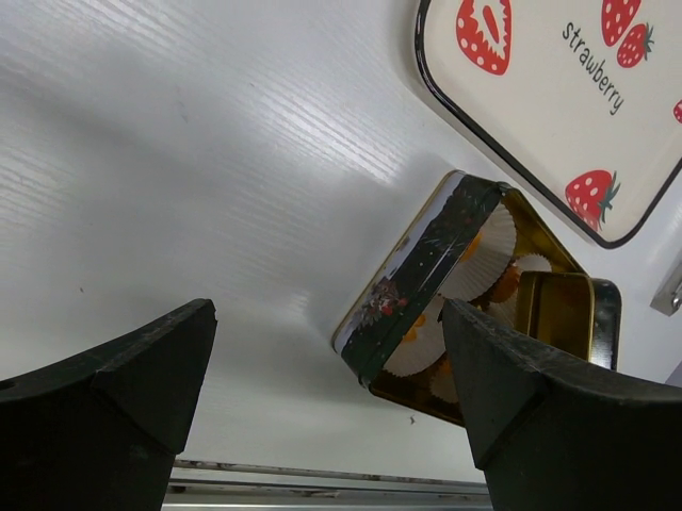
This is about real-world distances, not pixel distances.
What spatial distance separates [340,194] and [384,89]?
7.0 cm

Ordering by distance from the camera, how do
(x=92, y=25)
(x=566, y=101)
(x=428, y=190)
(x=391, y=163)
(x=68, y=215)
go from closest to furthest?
(x=92, y=25) → (x=68, y=215) → (x=391, y=163) → (x=428, y=190) → (x=566, y=101)

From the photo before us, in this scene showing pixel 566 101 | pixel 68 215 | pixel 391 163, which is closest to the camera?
pixel 68 215

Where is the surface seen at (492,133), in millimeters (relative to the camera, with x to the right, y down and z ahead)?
(111, -95, 309)

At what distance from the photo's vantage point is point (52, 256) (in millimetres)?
214

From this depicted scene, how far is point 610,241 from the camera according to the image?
0.423 meters

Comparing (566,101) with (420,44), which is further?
(566,101)

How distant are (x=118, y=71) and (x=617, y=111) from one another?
0.388 meters

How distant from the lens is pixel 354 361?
11.15 inches

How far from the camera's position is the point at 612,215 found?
1.388ft

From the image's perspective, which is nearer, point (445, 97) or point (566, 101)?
point (445, 97)

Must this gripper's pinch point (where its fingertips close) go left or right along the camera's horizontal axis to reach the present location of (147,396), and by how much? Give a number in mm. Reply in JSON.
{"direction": "left", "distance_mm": 41}

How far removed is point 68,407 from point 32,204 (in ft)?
0.572

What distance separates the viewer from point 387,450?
1.363 ft

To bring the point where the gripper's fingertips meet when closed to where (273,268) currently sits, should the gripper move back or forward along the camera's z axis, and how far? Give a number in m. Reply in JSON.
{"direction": "forward", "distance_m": 0.126}

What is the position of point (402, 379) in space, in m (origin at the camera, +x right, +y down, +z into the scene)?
(0.046, 0.093, 0.329)

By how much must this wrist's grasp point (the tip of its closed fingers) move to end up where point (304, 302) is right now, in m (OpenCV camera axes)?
(-0.022, 0.013, 0.148)

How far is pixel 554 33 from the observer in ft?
0.978

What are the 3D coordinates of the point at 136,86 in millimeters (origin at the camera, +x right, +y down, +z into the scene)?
(-101, -85, 200)

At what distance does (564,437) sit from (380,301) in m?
0.217

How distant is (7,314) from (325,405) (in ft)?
0.751

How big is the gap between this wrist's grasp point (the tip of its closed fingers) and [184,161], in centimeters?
13.0

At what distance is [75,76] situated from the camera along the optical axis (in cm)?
18.8

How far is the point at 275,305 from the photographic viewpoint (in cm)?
28.7

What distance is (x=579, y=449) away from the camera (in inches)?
2.54

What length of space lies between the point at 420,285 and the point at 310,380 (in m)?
0.130
